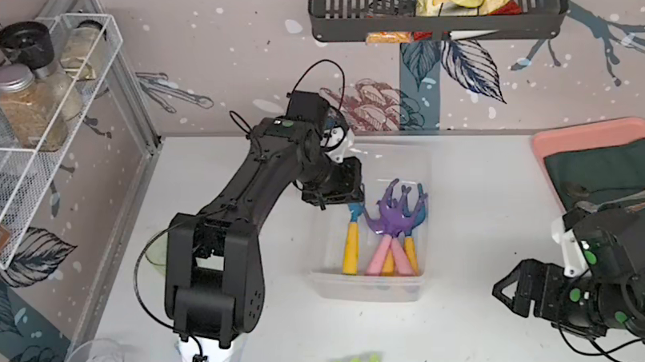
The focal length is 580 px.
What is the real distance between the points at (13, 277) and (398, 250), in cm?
58.8
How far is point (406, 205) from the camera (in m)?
1.090
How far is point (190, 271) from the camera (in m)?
0.615
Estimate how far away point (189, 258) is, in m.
0.613
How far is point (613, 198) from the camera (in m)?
1.106
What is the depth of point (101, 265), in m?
1.094
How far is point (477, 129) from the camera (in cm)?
127.3
